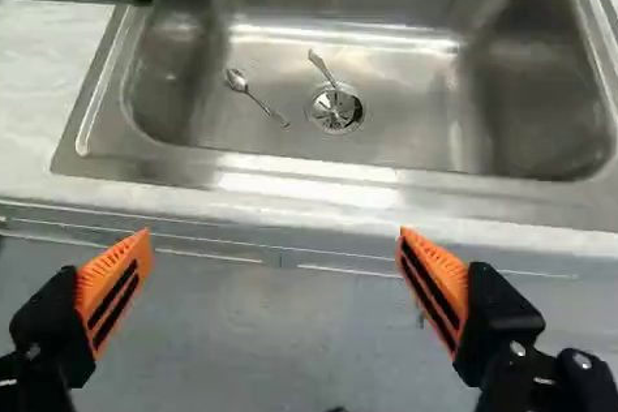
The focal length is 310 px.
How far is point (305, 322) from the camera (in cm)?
101.2
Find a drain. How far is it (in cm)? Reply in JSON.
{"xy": [335, 110], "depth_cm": 57.5}
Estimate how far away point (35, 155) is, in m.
0.327
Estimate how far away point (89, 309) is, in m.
0.122
